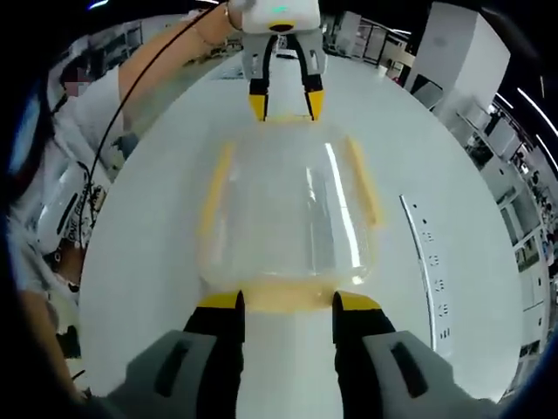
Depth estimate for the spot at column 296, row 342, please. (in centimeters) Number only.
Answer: 16.4
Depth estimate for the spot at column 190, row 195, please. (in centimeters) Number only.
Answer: 24.9
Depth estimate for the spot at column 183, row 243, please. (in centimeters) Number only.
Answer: 20.9
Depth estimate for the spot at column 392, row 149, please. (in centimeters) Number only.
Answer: 37.1
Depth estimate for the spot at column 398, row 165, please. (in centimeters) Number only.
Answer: 34.1
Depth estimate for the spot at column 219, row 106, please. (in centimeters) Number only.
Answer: 40.4
